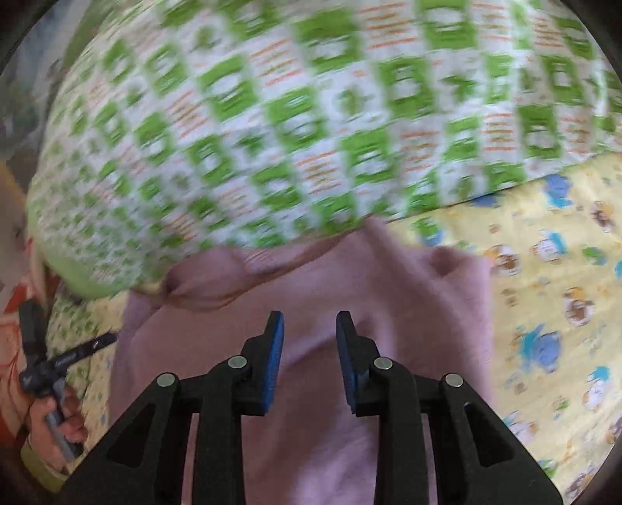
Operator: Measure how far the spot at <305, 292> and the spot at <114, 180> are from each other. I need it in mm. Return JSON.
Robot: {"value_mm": 244}
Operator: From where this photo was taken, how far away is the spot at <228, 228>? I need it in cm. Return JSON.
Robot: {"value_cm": 24.2}
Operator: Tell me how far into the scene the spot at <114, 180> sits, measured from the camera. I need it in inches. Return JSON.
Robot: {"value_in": 7.6}
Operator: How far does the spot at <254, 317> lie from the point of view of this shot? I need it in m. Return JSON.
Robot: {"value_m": 0.168}
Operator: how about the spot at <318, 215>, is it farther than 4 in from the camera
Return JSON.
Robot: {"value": true}
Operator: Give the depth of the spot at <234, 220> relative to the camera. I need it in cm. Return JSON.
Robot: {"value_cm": 23.3}
